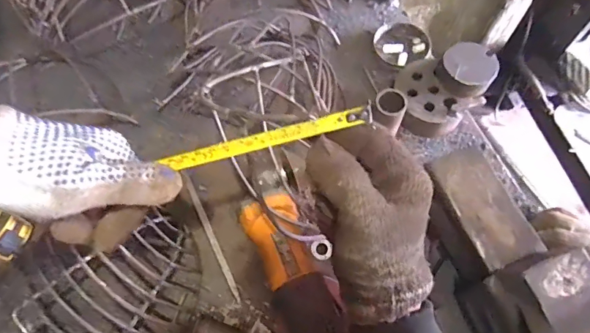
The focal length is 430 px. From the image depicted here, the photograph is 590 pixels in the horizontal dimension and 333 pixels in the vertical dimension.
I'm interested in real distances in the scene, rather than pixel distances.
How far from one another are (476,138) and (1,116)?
0.572m

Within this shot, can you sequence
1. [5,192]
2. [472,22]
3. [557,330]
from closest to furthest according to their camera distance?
1. [5,192]
2. [557,330]
3. [472,22]

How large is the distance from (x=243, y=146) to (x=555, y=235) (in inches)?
15.12

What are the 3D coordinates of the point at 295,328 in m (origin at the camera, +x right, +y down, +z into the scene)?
(0.000, 0.186, 0.486)

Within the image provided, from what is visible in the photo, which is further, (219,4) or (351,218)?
(219,4)

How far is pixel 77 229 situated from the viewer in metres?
0.310

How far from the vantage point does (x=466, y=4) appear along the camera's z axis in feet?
4.252

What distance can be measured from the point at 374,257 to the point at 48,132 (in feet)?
0.738

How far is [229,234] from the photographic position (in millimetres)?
573

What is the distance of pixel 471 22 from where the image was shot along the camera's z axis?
1.364 meters

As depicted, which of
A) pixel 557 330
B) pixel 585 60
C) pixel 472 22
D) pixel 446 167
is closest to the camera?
pixel 557 330

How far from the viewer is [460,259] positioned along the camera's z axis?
45.6cm

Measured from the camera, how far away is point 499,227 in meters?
0.432

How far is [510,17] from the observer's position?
141.8cm

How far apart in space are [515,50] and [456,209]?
1.032 m

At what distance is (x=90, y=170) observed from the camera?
269 mm

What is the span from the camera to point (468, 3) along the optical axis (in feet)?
4.235

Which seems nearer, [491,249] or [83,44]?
[491,249]

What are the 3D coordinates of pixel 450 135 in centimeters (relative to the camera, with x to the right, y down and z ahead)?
(22.8, -4.5, 62.3)

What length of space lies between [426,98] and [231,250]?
1.127ft

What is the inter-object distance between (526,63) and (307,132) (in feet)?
3.843

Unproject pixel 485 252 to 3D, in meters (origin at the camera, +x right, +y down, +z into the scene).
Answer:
(0.188, 0.084, 0.418)

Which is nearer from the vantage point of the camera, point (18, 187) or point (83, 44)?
point (18, 187)
